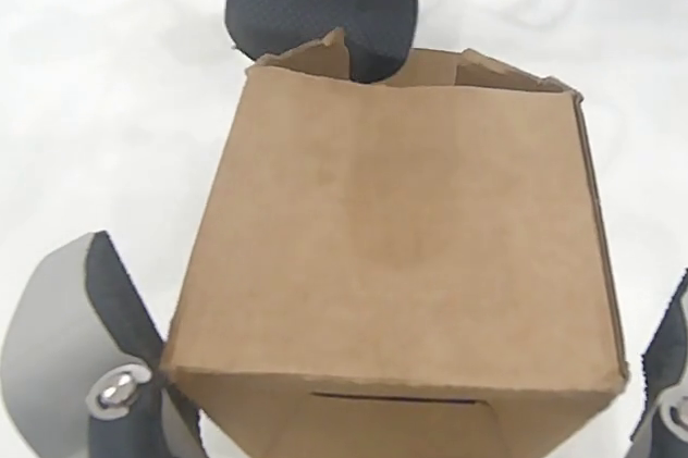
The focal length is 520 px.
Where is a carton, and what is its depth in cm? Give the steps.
Pixel: (401, 232)
Edge pixels: (193, 247), (611, 269)
Apparent span = √((611 - 193)² + (269 - 247)²) = 419 px
Physical span ≈ 8.3 cm
Depth = focal length · physical span / apparent span = 520 · 8.3 / 419 = 10.3 cm
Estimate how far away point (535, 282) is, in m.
0.100
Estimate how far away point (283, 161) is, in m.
0.113
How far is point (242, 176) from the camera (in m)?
0.111
